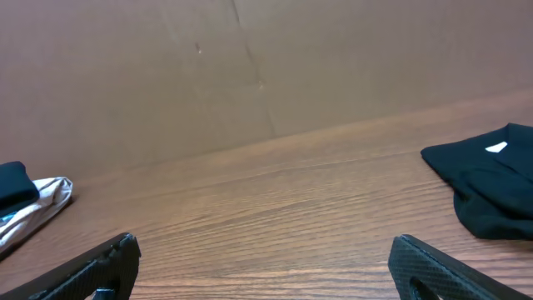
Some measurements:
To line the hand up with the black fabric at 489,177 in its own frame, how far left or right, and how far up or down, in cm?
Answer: 25.8 centimeters to the right, then 8.7 centimeters down
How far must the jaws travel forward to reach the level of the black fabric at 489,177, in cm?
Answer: 19.6 centimeters
